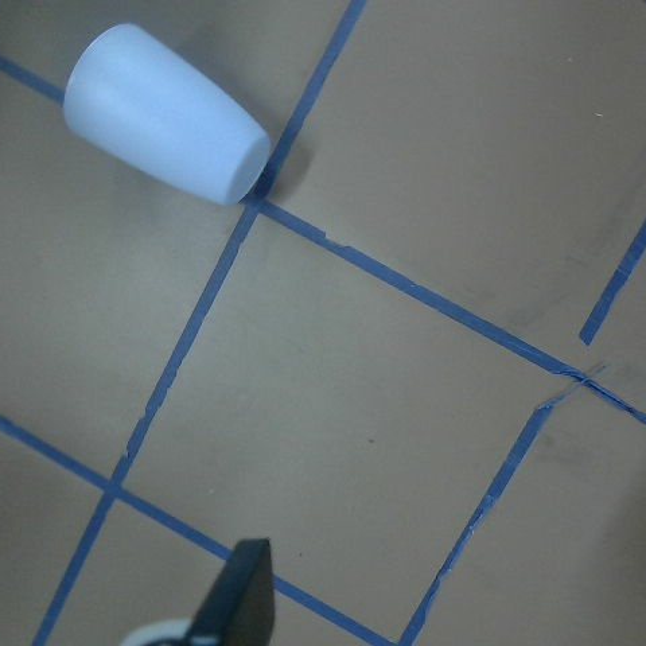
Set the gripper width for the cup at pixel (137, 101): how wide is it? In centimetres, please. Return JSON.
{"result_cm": 7.0}

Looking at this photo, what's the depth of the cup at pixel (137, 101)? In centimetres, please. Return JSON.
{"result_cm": 36.3}

